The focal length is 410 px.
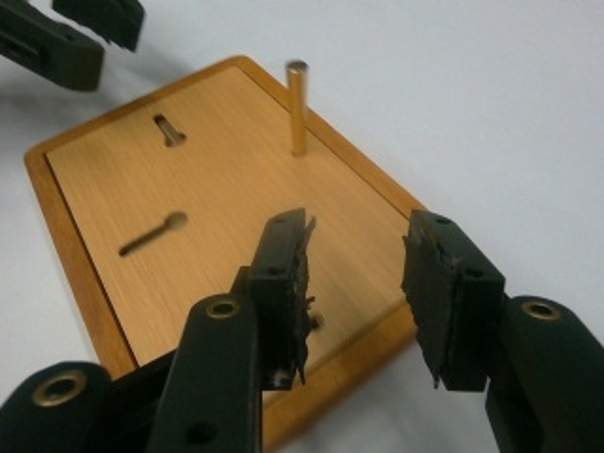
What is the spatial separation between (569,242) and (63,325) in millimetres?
202

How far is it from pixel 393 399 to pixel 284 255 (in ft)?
0.270

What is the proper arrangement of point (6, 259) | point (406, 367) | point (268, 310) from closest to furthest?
1. point (268, 310)
2. point (406, 367)
3. point (6, 259)

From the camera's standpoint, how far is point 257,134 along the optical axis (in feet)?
0.610

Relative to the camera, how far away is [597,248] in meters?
0.156

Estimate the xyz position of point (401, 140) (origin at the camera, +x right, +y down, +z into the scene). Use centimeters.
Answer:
(4.9, -4.3, 20.2)

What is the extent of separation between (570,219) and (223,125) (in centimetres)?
15.7

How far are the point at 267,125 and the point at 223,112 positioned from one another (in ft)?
0.082

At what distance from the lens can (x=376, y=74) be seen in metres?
0.236

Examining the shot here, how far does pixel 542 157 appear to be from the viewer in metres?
0.186

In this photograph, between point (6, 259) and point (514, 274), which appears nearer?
point (514, 274)

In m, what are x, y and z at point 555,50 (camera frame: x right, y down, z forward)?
(0.149, -0.104, 0.234)

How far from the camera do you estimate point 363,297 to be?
5.25 inches

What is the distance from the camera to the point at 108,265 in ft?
0.494

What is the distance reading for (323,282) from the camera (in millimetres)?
139

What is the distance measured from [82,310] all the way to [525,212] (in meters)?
0.175

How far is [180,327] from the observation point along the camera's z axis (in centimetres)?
13.3

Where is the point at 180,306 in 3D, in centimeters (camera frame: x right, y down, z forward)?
(-4.1, 2.7, 13.8)

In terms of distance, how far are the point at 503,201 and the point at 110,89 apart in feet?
0.746

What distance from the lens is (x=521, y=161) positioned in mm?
186

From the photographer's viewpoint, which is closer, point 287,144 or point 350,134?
point 287,144

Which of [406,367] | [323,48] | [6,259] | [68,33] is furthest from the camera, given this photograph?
[323,48]

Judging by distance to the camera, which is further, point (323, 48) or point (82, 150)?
point (323, 48)
